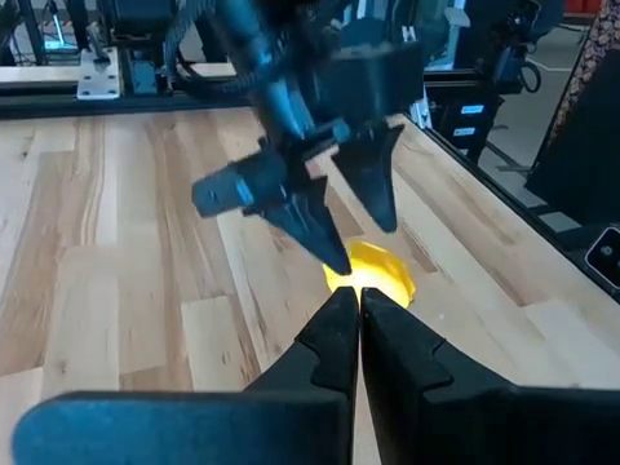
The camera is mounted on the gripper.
Prompt: What depth does the camera see pixel (51, 379) at? (Unit: cm) Just the number.
Response: 26.4

Prompt: Pixel (293, 354) — depth? (Unit: cm) Just the number.
Response: 6.8

Prompt: Is pixel (384, 76) out past 50 cm from the camera? Yes or no?
Response: no

Prompt: Looking at this photo, what's the depth of pixel (98, 265)? (Unit: cm) Just the number.
Response: 34.3

Prompt: By how much does the camera's distance to pixel (430, 184) exceed its distance to pixel (544, 401)? (Unit: cm) Just the number.
Response: 45.2

Prompt: What's the depth of pixel (616, 122) in this frame? (Unit: cm) Just the number.
Response: 171.7

